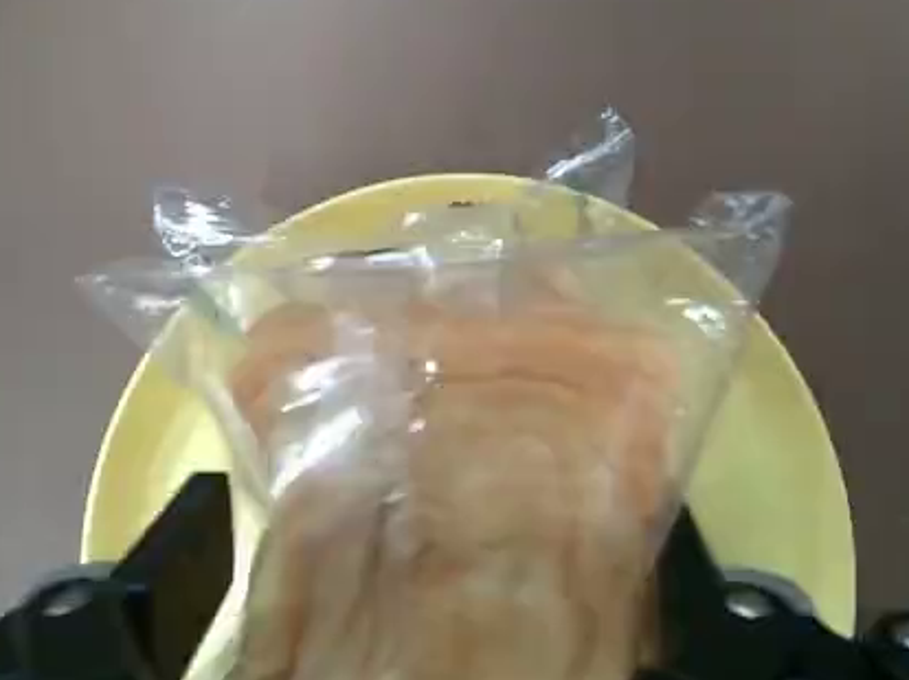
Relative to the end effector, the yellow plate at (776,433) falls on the right.
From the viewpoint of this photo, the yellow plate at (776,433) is 0.217 m away.
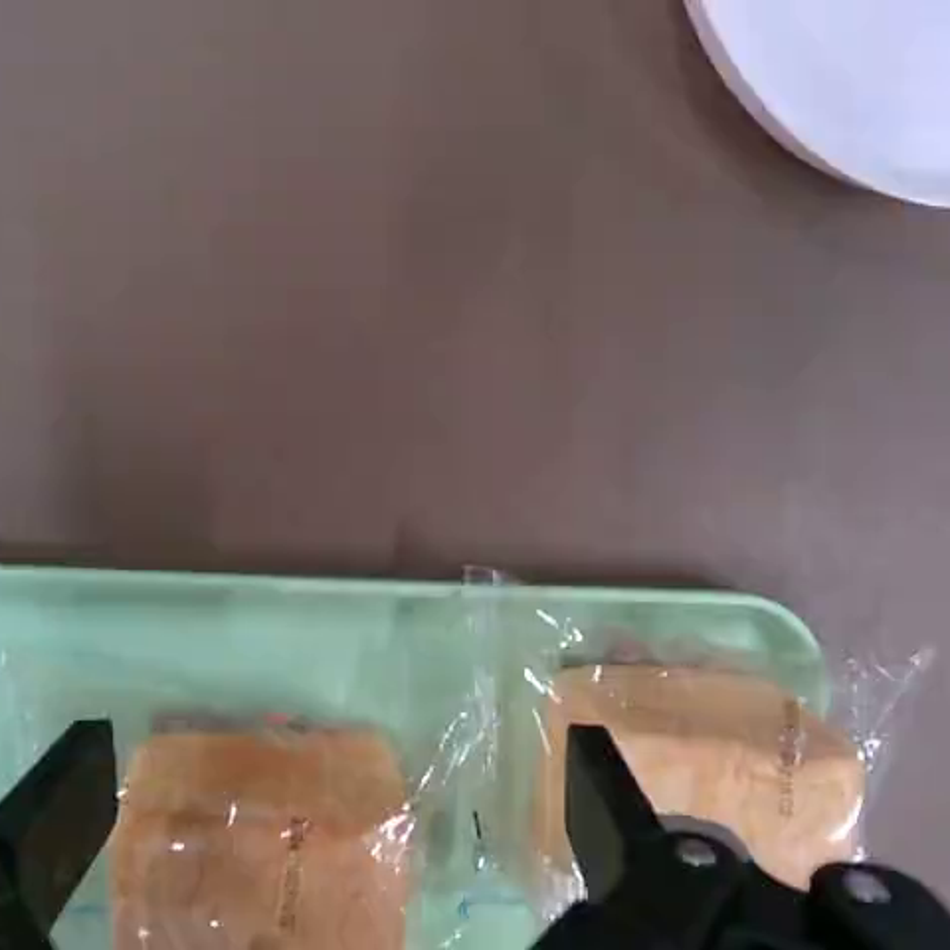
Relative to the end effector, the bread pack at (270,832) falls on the left.
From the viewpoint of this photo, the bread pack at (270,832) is 0.176 m away.
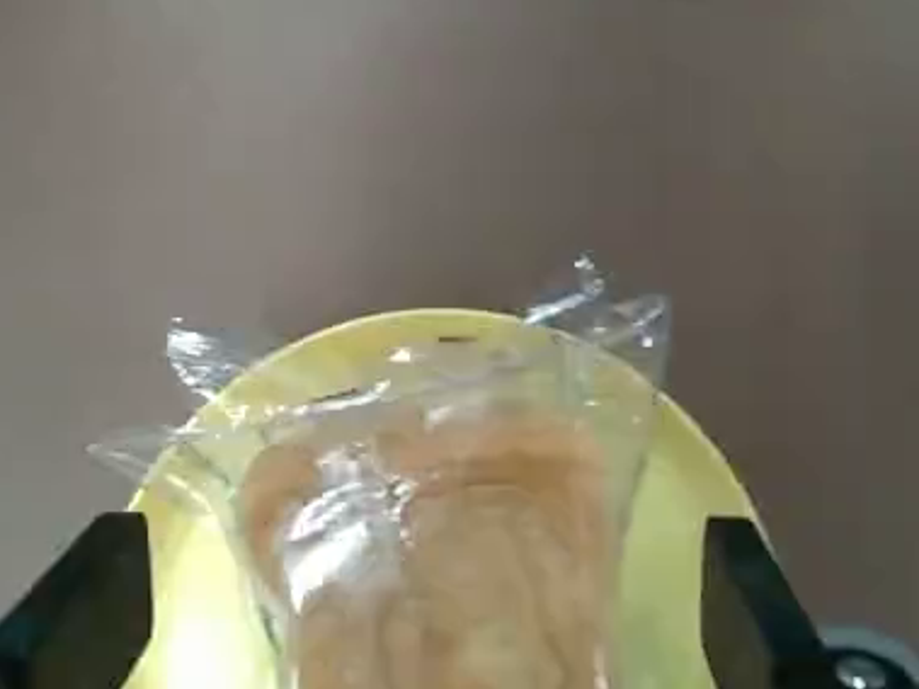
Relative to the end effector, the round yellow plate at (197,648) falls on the left.
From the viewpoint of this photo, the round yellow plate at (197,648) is 0.261 m away.
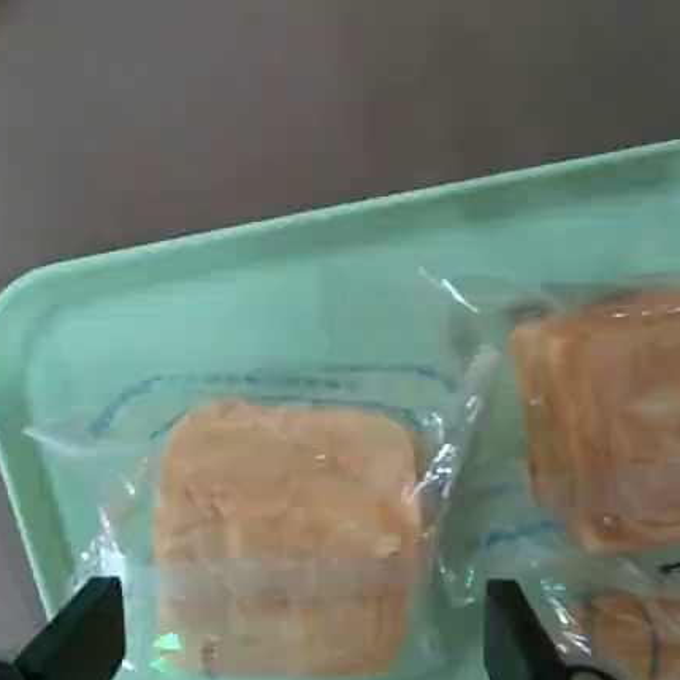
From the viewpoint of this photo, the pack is 0.172 m away.
